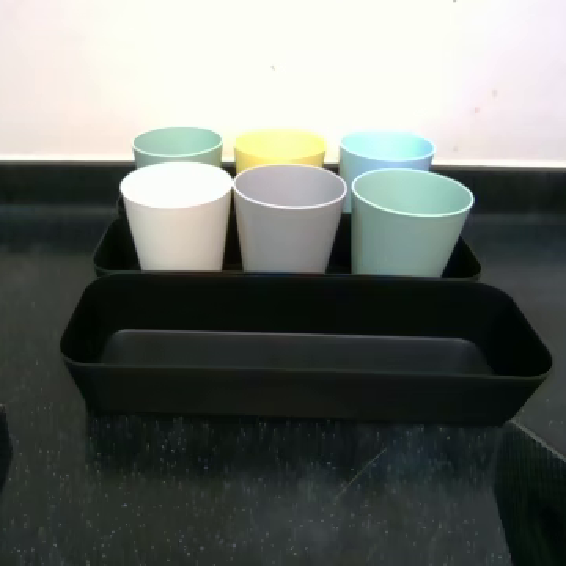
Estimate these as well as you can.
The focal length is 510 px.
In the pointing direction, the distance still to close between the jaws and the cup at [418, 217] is 22.8 centimeters.
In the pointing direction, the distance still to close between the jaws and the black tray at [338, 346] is 21.6 centimeters.
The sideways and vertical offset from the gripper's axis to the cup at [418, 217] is 10.2 centimeters right and 2.7 centimeters down.
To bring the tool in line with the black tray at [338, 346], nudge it right.
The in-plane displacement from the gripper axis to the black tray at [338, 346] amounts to 6.1 centimeters right and 11.3 centimeters down.
